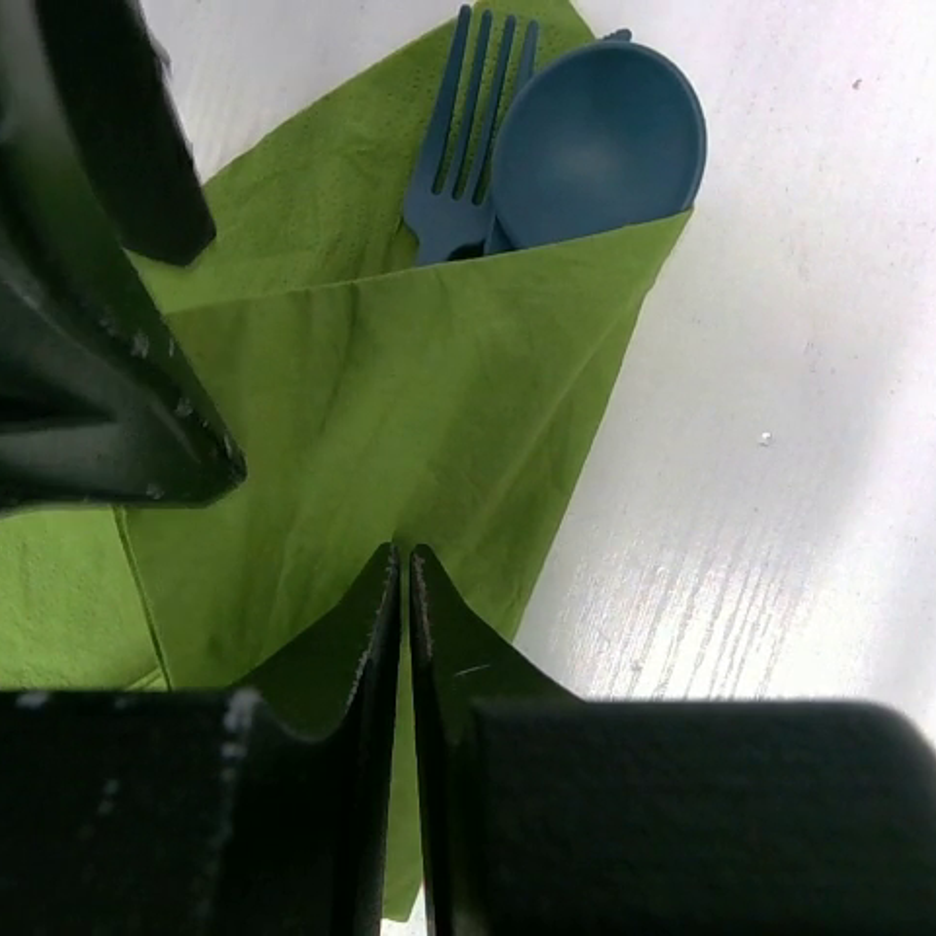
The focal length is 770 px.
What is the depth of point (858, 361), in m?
0.154
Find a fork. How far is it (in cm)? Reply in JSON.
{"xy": [445, 213], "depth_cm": 16.4}
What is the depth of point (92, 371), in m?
0.079
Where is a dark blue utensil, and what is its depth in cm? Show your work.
Location: (601, 147)
Edge pixels: (494, 160), (701, 111)
Size in pixels = sqrt((701 - 494)^2 + (160 - 111)^2) = 213 px
Actual size ≈ 4.0 cm
Distance from the camera = focal length * actual size / size in pixels = 770 * 4.0 / 213 = 14.5 cm
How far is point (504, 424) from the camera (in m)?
0.154
